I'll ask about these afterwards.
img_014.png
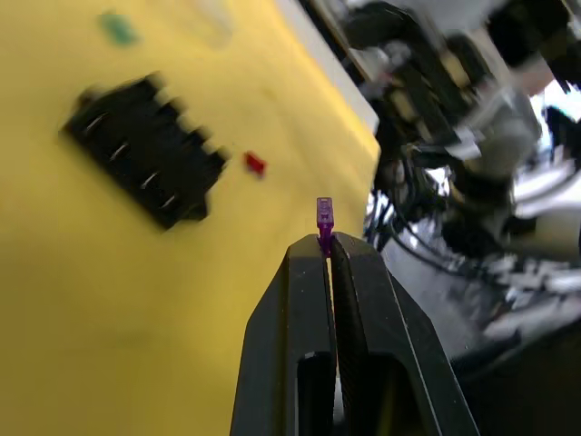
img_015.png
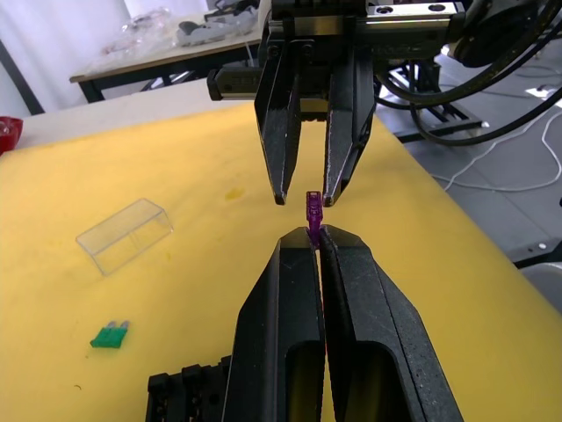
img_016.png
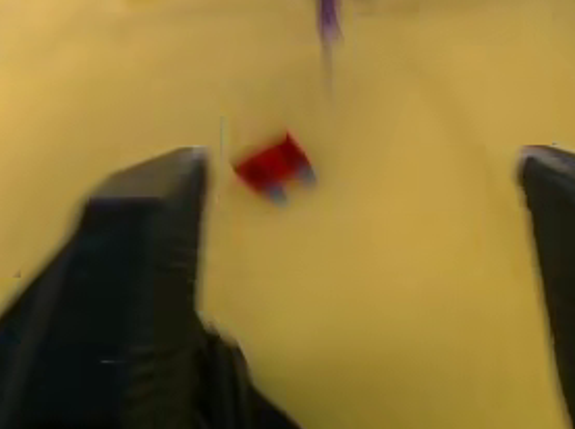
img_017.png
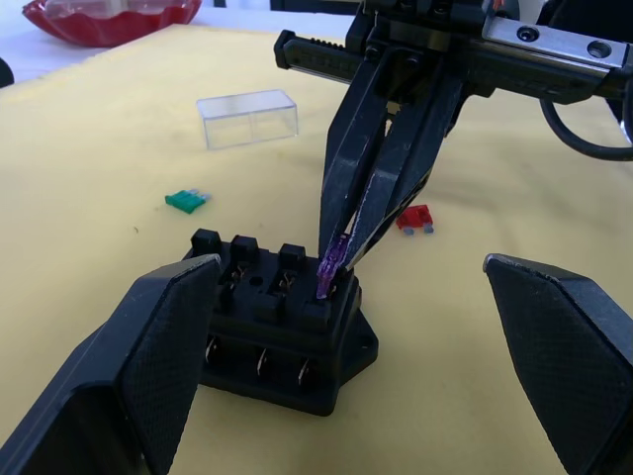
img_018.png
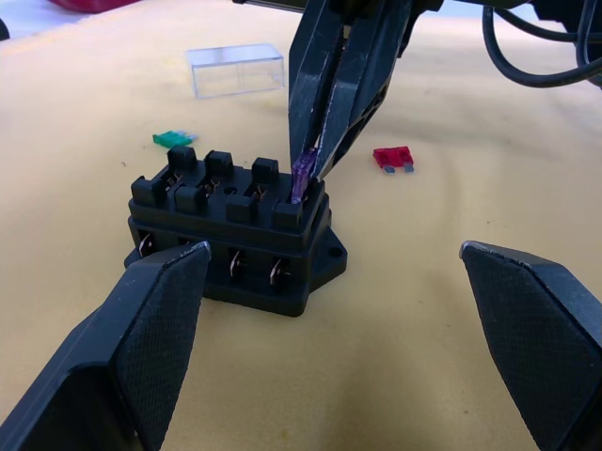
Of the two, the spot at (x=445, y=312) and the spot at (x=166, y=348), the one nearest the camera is the spot at (x=166, y=348).
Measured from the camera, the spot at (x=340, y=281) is 142 mm away.
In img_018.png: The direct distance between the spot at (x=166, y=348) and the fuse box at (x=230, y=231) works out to 59 mm.
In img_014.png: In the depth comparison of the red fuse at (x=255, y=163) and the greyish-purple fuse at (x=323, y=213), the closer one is the greyish-purple fuse.
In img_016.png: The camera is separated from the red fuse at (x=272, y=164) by 232 mm.
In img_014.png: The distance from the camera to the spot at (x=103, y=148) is 164 mm.
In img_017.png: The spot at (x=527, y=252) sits 188 mm from the camera.
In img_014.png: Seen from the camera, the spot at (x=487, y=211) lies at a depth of 378 mm.
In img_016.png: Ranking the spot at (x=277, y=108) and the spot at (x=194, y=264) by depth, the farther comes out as the spot at (x=277, y=108).
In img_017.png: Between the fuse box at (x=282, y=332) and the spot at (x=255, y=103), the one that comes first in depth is the fuse box at (x=282, y=332).
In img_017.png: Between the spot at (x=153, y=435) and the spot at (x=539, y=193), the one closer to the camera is the spot at (x=153, y=435).
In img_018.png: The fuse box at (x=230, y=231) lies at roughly 127 mm from the camera.
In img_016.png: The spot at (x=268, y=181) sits 228 mm from the camera.
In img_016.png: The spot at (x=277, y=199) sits 226 mm from the camera.
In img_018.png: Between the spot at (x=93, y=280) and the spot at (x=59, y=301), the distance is 14 mm.
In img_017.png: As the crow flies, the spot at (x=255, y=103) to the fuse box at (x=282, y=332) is 210 mm.
